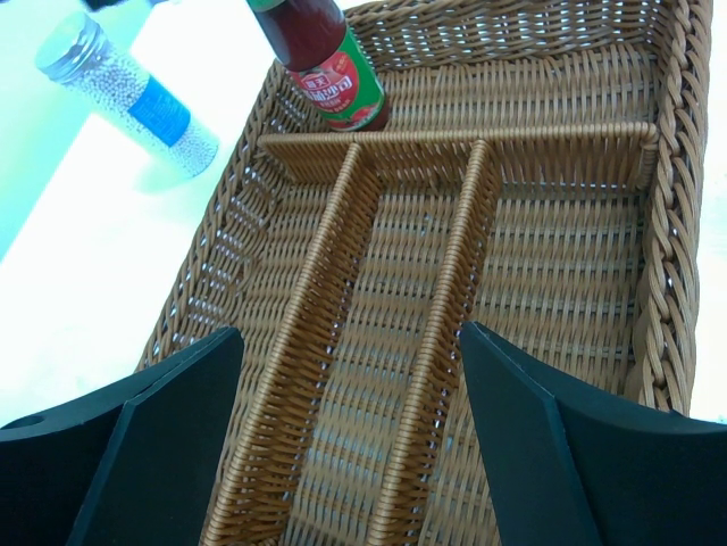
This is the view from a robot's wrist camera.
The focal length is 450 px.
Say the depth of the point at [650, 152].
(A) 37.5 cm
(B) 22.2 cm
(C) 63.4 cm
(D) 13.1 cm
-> B
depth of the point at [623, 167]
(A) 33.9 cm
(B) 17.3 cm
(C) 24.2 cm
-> C
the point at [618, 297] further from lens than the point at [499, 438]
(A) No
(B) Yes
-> B
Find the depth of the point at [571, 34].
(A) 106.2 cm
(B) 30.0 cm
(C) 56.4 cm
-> B
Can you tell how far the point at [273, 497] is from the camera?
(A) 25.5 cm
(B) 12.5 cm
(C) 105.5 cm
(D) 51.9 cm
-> A
